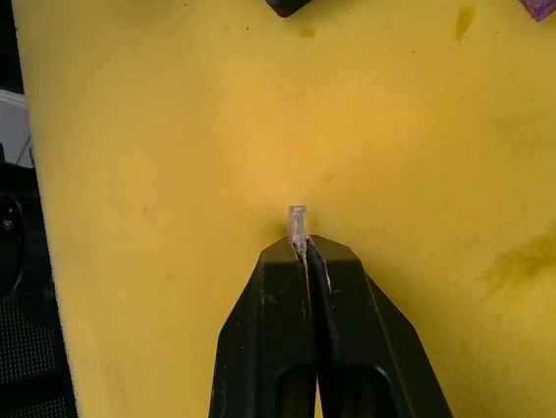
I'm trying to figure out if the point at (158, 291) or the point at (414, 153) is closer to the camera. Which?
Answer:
point at (414, 153)
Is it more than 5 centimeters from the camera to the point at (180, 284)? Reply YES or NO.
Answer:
YES
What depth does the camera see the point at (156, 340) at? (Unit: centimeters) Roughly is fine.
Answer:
13
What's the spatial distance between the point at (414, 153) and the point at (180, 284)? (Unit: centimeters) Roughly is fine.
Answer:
8
